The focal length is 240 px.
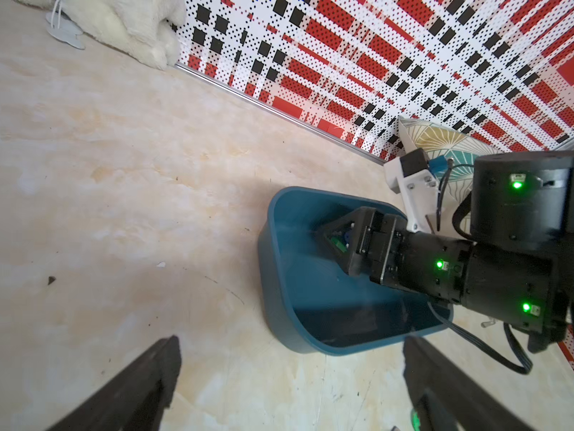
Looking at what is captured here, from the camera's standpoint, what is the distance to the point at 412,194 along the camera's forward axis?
260 mm

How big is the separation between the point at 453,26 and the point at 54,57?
2.000 ft

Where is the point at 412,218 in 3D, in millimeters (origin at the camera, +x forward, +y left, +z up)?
(255, -133, -3)

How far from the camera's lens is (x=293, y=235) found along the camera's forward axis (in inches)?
12.67

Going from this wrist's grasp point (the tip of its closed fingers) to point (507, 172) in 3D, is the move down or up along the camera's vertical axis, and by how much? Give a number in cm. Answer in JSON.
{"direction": "up", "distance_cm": 7.5}

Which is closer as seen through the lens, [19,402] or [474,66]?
[19,402]

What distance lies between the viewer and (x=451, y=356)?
1.144 ft

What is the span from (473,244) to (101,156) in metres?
0.367

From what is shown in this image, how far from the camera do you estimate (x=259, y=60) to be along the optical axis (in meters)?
0.462

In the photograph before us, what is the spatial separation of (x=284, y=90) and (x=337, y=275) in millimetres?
378

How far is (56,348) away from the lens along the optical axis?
17.0 cm

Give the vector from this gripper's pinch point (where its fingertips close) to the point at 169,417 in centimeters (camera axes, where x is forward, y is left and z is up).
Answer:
(8.3, 8.7, -8.8)

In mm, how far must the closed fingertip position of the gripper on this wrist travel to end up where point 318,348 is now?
106

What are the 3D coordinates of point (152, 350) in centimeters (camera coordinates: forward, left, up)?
(8.7, 4.8, -4.5)

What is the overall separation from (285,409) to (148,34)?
43.9 cm

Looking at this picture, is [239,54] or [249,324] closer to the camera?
[249,324]

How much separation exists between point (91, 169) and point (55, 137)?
1.90 inches

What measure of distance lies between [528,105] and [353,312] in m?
0.626

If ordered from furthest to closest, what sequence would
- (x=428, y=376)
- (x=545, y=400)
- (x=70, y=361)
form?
(x=545, y=400) → (x=70, y=361) → (x=428, y=376)

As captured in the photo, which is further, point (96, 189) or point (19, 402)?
point (96, 189)

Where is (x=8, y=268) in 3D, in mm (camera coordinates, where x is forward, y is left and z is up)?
(180, 205, -37)

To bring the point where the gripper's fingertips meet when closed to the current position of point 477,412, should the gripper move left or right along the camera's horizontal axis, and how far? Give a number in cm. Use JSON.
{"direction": "right", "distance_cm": 4.5}

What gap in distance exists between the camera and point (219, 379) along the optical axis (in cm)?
20.5

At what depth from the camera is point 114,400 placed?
68 millimetres

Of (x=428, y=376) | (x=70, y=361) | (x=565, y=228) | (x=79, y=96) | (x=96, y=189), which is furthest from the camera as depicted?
(x=79, y=96)

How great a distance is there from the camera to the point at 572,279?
0.492 ft

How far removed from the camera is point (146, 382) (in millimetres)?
81
